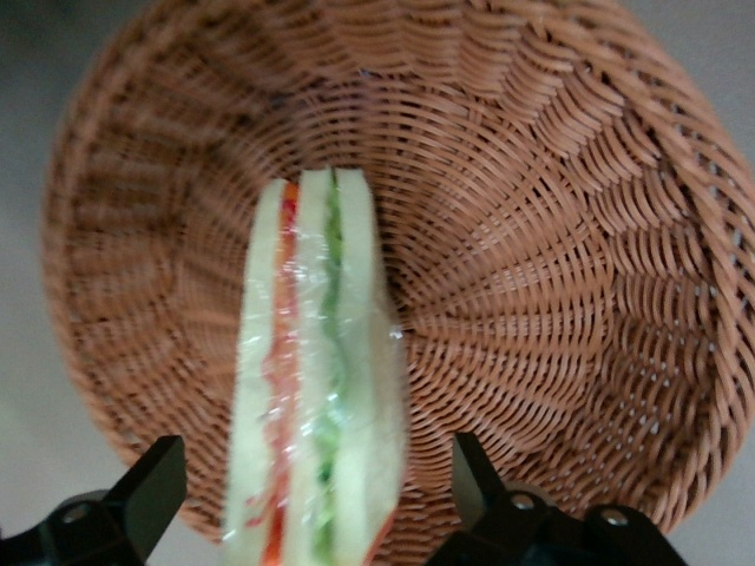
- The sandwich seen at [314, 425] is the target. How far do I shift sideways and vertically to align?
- 1.0 cm left and 0.9 cm up in the gripper frame.
